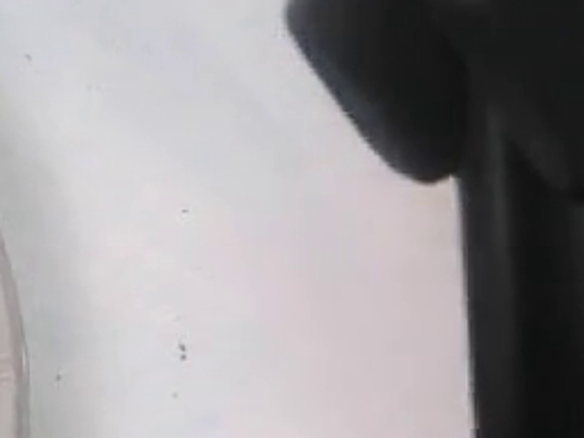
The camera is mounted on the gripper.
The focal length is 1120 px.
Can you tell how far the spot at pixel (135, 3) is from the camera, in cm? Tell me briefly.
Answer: That's 36.9 centimeters.
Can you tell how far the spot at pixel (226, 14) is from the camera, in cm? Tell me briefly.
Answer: That's 40.7 centimeters.
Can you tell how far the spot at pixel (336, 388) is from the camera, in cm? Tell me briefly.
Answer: That's 35.0 centimeters.
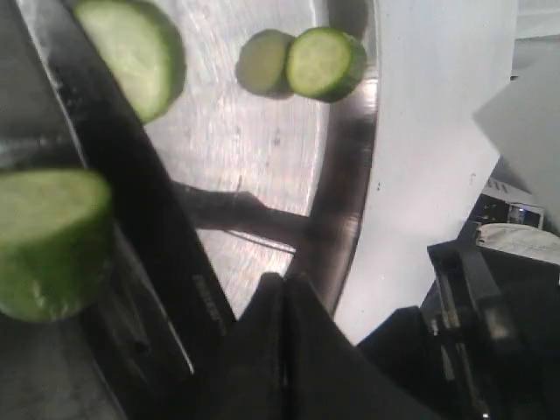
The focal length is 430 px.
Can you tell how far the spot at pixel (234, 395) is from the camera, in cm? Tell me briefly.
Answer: That's 6.5 centimeters.
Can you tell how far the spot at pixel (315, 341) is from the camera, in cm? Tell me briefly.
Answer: That's 8.1 centimeters.
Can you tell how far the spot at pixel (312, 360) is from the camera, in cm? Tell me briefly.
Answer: That's 7.5 centimeters.
